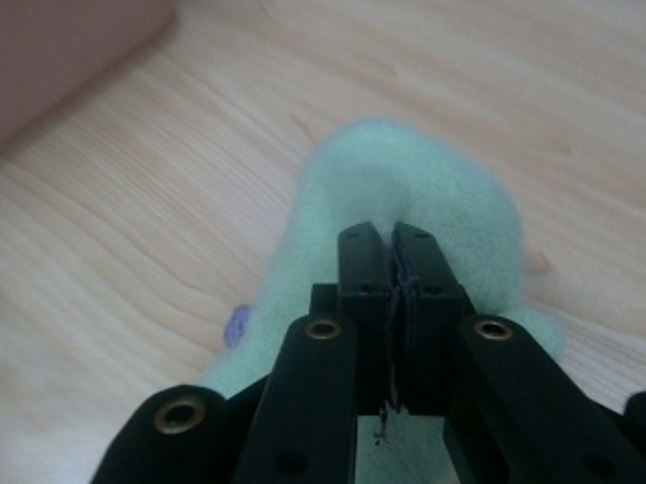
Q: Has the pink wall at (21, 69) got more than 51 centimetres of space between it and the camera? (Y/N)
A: N
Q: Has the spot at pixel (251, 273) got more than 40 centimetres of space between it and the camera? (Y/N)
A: N
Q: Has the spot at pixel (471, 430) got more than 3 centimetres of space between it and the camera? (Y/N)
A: Y
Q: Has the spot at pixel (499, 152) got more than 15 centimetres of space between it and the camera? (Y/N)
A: Y
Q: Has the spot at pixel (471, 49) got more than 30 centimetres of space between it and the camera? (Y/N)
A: N
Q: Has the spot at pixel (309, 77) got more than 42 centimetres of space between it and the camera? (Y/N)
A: N
